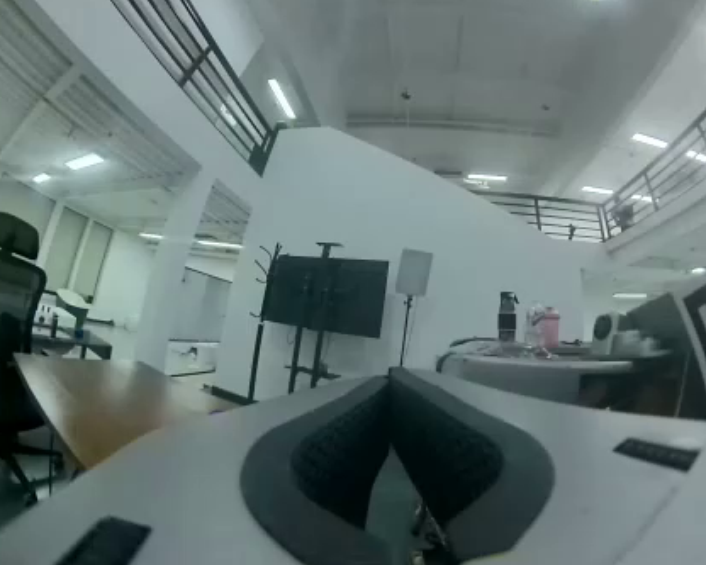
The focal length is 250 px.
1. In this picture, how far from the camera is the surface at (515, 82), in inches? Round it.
Estimated at 144 inches.
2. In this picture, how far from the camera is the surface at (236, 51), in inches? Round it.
Estimated at 95 inches.
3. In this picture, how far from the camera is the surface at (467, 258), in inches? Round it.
Estimated at 100 inches.
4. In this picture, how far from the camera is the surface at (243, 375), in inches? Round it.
Estimated at 109 inches.
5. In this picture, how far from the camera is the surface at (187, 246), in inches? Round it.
Estimated at 92 inches.
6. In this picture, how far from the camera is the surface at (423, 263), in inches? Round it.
Estimated at 84 inches.
